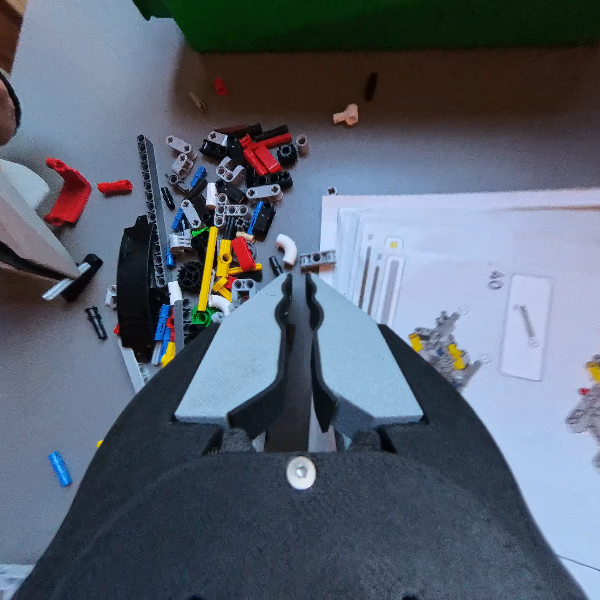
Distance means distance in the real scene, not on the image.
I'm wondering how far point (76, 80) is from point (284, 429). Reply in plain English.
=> Best guess: 330 millimeters.
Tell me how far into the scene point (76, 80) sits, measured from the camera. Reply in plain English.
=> The depth is 216 millimeters.
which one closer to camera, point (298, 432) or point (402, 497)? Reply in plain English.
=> Point (402, 497), it seems.
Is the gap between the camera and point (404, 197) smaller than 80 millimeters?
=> no
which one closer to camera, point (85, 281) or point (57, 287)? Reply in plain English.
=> Point (57, 287) is nearer.
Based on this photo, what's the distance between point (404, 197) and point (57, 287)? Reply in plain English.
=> Around 224 millimeters.
